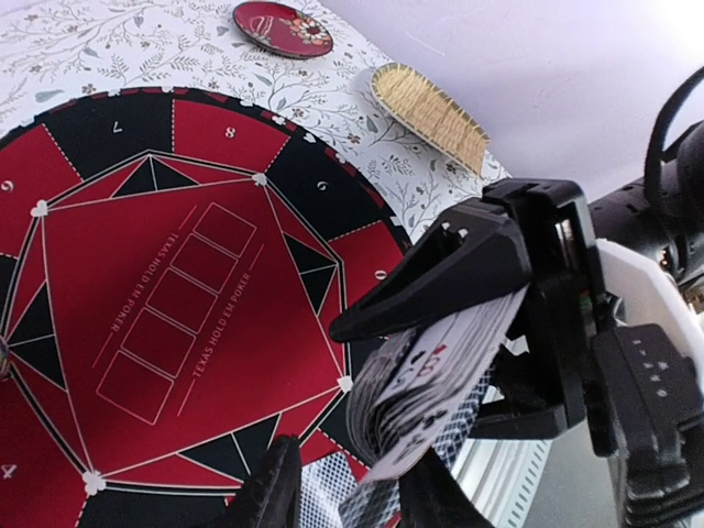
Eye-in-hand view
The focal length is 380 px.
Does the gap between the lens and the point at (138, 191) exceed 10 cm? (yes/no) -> yes
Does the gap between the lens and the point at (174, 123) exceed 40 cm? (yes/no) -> no
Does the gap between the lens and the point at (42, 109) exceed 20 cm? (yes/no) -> yes
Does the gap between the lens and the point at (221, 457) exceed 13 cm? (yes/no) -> yes
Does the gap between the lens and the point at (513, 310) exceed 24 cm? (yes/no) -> no
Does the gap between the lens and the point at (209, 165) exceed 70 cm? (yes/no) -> no
